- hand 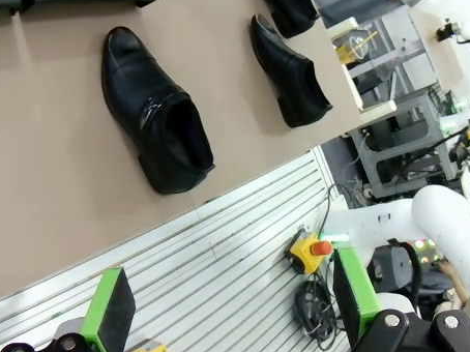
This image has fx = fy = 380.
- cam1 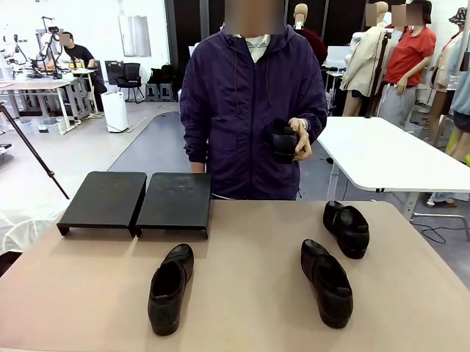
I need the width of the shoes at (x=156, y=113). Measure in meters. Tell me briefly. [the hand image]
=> 0.105 m, roughly.
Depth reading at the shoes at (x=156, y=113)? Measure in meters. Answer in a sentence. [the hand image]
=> The depth is 0.494 m.
